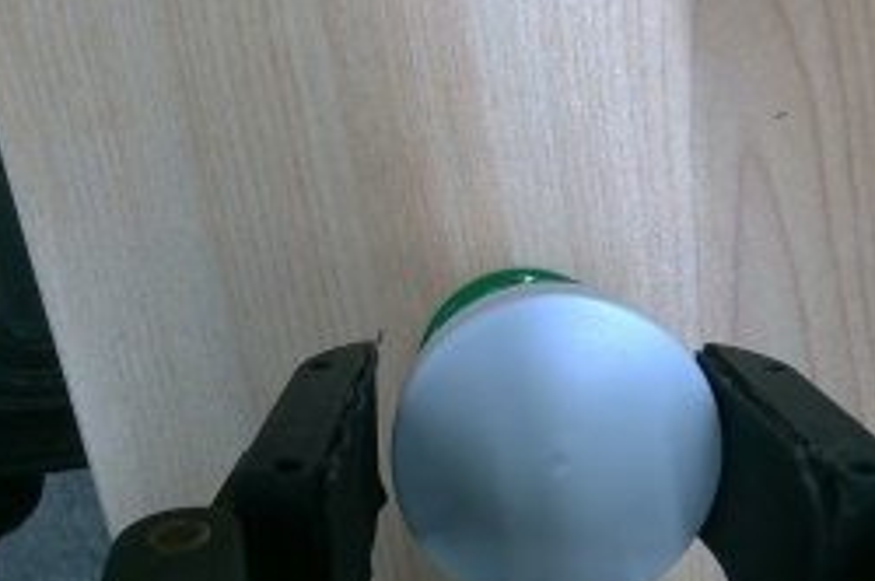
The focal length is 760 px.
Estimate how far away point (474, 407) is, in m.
0.084
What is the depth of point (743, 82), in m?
0.135
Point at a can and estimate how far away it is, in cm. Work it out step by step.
Pixel: (558, 449)
Endpoints: (393, 446), (719, 446)
Span in the image = 719 - 393 = 326 px
Physical span ≈ 3.8 cm
Depth = focal length × physical span / span in the image = 760 × 3.8 / 326 = 8.9 cm
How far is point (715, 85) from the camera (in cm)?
13.5
